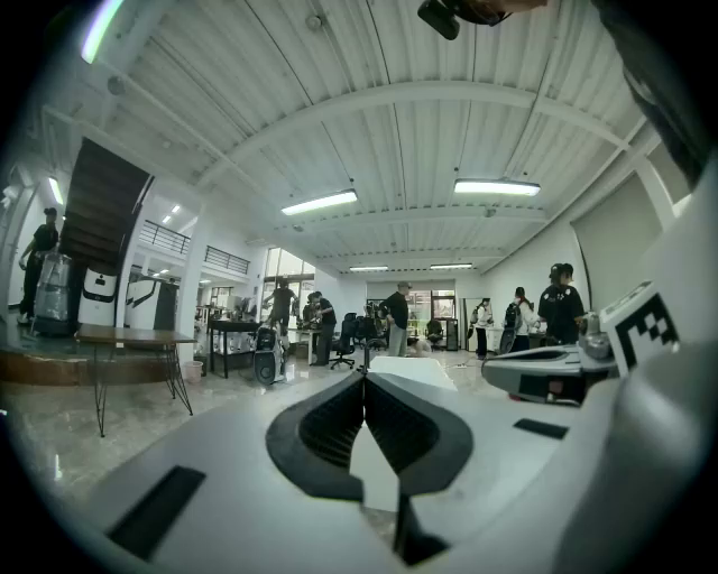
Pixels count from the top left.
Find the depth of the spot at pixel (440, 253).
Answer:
4.34m
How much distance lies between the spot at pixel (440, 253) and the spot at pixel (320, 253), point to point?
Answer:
3.48m
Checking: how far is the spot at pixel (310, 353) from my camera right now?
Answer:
3.46m
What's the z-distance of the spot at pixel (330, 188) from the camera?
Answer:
2.37m
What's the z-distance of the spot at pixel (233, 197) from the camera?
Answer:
2.37m
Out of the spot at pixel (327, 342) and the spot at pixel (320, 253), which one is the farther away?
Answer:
the spot at pixel (320, 253)
